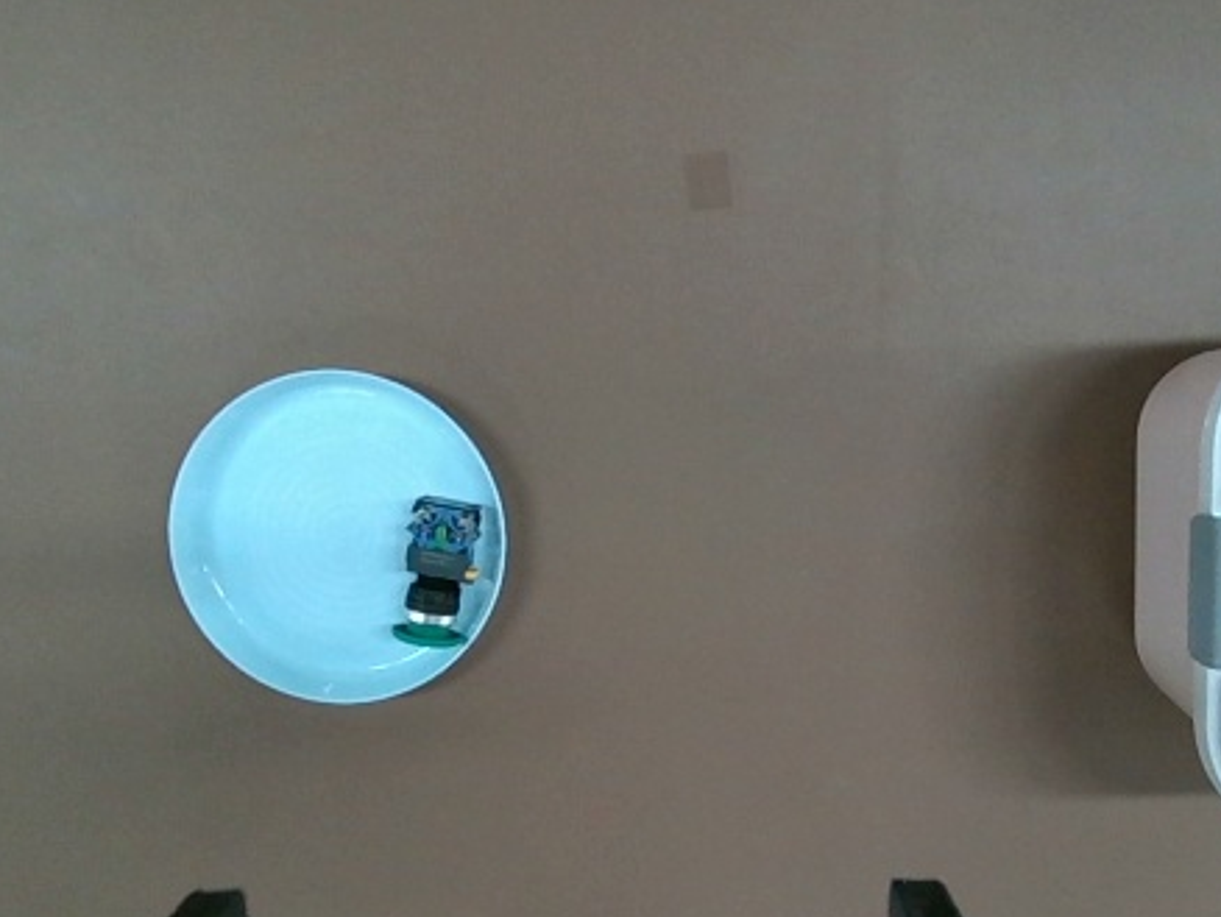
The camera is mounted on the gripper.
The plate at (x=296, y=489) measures 18.6 cm across.
